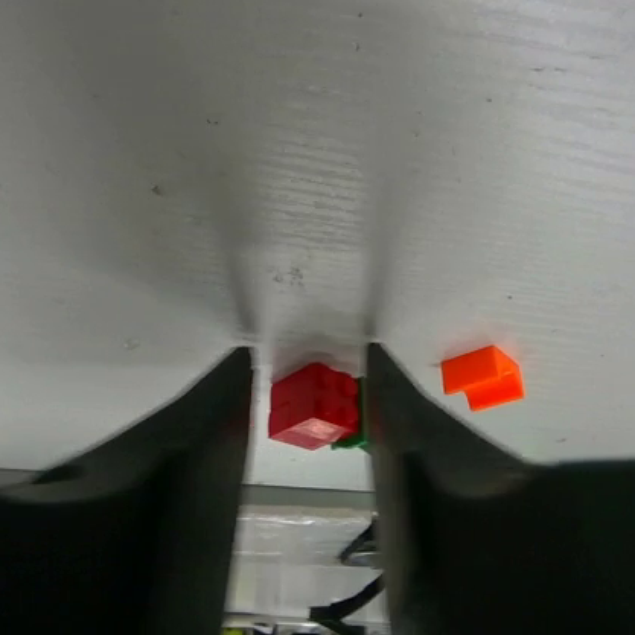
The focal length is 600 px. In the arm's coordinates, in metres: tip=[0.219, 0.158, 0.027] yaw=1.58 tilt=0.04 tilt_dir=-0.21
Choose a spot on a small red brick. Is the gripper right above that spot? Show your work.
Small red brick: pixel (312, 407)
Where the gripper would land: (309, 338)
Error right in the image ≈ 0.001 m
Error up in the image ≈ -0.008 m
Image right, in the arm's axes = (cos(yaw), sin(yaw)) = (cos(1.58), sin(1.58)) = (-0.009, 1.000)
Image up, in the arm's axes = (-sin(yaw), cos(yaw)) = (-1.000, -0.009)
Move = error right × image right + error up × image up = 0.001 × (-0.009, 1.000) + (-0.008) × (-1.000, -0.009) = (0.008, 0.001) m
New position = tip + move = (0.219, 0.158) + (0.008, 0.001) = (0.227, 0.159) m
Length of the move = √(0.008² + 0.001²) = 0.008 m
Lined up (within 0.02 m)? 0.008 < 0.02, so yes
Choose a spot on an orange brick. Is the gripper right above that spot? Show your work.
Orange brick: pixel (483, 375)
Where the gripper would land: (309, 338)
Error right in the image ≈ 0.045 m
Error up in the image ≈ -0.010 m
Image right, in the arm's axes = (cos(yaw), sin(yaw)) = (cos(1.58), sin(1.58)) = (-0.009, 1.000)
Image up, in the arm's axes = (-sin(yaw), cos(yaw)) = (-1.000, -0.009)
Move = error right × image right + error up × image up = 0.045 × (-0.009, 1.000) + (-0.010) × (-1.000, -0.009) = (0.010, 0.045) m
New position = tip + move = (0.219, 0.158) + (0.010, 0.045) = (0.229, 0.203) m
Length of the move = √(0.010² + 0.045²) = 0.046 m
Lined up (within 0.02 m)? 0.046 ≥ 0.02, so no
